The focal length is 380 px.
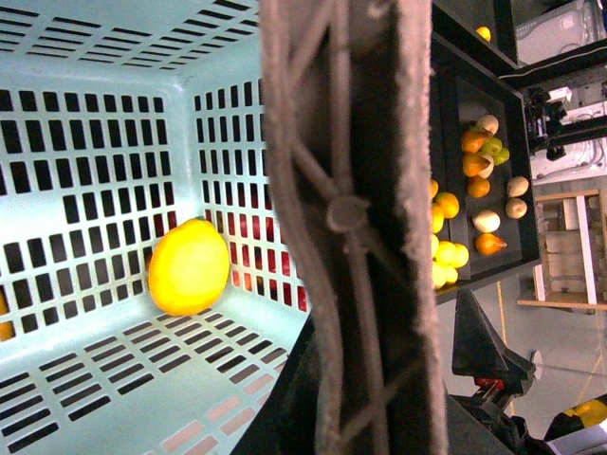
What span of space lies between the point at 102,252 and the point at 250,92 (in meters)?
0.172

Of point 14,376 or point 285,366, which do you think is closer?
point 285,366

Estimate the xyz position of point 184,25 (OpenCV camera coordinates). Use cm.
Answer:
(-7.0, -12.2, 22.1)

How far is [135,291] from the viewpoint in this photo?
32.3cm

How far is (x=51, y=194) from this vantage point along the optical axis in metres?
0.268

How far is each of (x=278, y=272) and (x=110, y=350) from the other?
0.143 meters

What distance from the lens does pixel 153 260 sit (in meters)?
0.312

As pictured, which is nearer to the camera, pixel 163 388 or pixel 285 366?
pixel 285 366

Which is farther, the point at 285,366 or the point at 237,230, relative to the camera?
the point at 237,230

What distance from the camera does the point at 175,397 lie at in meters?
0.247

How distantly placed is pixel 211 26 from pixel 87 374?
0.249 metres

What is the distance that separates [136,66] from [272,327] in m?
0.231

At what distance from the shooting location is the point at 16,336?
26.7cm

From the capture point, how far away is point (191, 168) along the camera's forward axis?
340mm

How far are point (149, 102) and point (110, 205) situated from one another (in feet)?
0.293

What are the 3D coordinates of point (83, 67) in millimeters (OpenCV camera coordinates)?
(-157, -118, 268)

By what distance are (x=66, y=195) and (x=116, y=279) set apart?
7.7 centimetres

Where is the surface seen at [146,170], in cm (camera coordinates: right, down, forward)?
(-13.0, -5.2, 31.4)

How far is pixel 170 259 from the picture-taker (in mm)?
308

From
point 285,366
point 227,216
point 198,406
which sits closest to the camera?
point 285,366

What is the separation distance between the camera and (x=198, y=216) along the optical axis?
1.154ft

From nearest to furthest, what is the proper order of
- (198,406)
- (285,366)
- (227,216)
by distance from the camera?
(285,366) < (198,406) < (227,216)

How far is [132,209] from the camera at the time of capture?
1.019 ft
